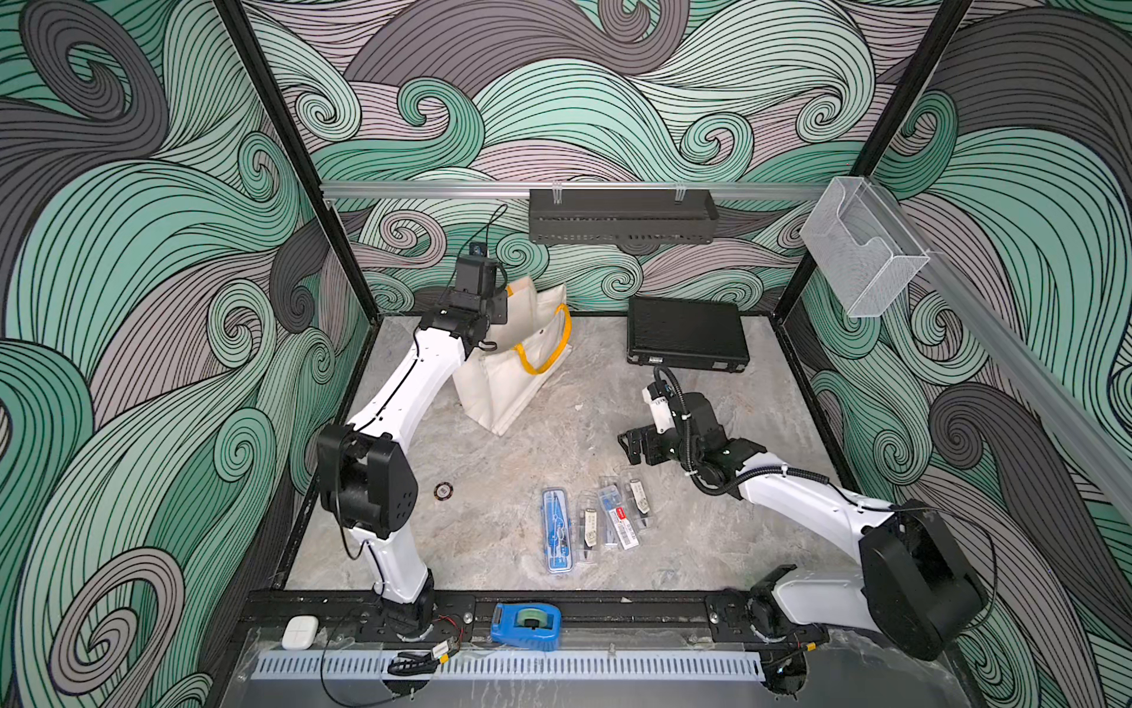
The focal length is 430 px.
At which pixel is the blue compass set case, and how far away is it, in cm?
(556, 517), 85.1 cm
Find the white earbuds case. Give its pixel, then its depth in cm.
(299, 633), 72.1 cm
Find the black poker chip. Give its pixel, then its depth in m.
(444, 491), 0.901 m
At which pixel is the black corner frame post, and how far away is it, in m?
(948, 16), 0.719 m
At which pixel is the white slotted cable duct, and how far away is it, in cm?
(265, 666), 71.1 cm
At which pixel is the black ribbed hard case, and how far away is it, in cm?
(654, 324), 114.3 cm
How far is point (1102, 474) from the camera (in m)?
0.513
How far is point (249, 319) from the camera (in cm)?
78.8
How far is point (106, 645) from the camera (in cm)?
53.5
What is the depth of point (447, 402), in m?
1.051
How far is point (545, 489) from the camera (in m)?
0.896
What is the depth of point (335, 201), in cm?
99.9
